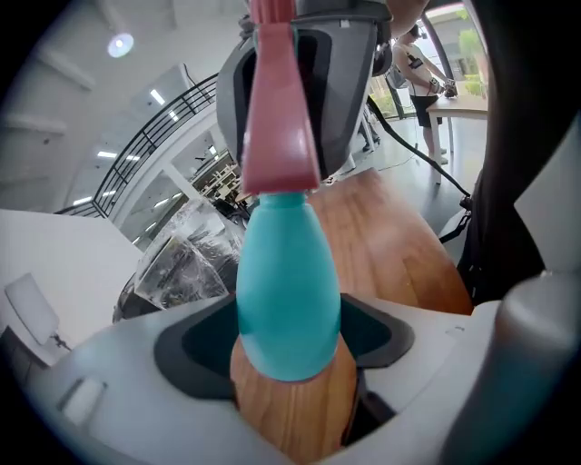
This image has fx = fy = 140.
How far back from the lens is the spot at (219, 183)? A rough figure will do. About 353 cm
Work out how far the spot at (345, 269) is from the camera's viewpoint. A rough figure will do. About 29 cm
Compute the depth of the bottle at pixel (289, 301) in camera coordinates. A rough figure will do. About 6 cm
